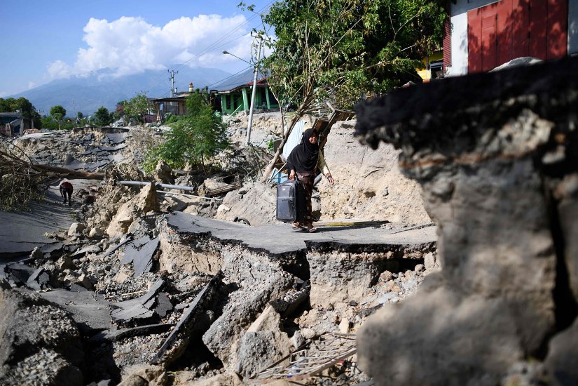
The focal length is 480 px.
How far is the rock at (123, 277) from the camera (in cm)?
814.5
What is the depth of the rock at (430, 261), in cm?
536.7
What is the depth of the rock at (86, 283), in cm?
794.1
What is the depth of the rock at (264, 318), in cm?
502.3
